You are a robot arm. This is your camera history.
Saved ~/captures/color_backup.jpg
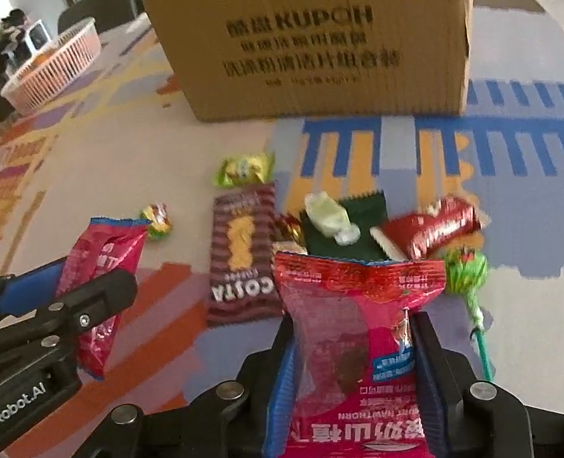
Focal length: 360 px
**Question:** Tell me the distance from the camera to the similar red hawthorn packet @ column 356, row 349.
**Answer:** 9.4 cm

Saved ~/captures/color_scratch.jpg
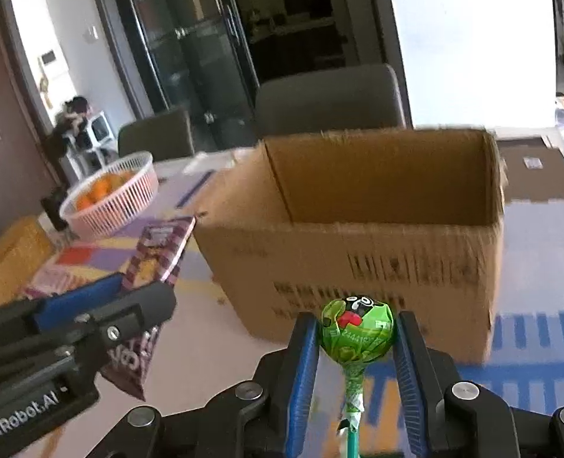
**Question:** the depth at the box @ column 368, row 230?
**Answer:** 20.5 cm

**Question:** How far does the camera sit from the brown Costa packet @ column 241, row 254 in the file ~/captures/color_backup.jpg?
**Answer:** 21.4 cm

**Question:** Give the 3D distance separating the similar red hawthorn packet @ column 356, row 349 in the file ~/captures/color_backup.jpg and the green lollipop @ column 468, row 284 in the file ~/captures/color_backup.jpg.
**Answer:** 8.9 cm

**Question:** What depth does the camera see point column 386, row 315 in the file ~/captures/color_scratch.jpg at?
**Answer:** 10.9 cm

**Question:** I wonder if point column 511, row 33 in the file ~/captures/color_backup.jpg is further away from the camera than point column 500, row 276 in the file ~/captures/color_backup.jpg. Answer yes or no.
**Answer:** yes

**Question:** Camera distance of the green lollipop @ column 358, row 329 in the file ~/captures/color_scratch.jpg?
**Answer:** 10.5 cm

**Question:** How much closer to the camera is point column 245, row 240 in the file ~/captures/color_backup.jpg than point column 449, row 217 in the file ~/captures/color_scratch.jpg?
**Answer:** 11.4 cm

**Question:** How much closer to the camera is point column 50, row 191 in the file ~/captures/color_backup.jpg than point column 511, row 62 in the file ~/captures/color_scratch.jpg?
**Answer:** 66.8 cm

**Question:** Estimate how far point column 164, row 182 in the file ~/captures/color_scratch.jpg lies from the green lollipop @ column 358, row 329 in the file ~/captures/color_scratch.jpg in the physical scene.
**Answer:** 79.4 cm

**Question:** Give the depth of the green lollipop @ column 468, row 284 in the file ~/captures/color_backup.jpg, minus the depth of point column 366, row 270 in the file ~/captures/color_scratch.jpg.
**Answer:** -7.3 cm

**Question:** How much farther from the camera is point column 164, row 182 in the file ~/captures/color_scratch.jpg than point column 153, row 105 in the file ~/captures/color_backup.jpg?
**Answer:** 44.2 cm

